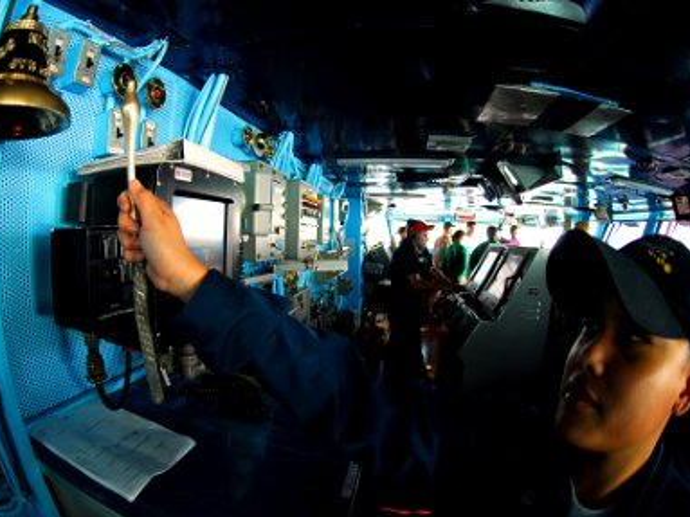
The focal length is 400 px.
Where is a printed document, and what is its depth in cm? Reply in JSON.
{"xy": [112, 445], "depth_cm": 68.5}
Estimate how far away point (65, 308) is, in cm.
71.1
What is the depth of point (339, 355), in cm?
48.8
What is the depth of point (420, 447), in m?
0.524
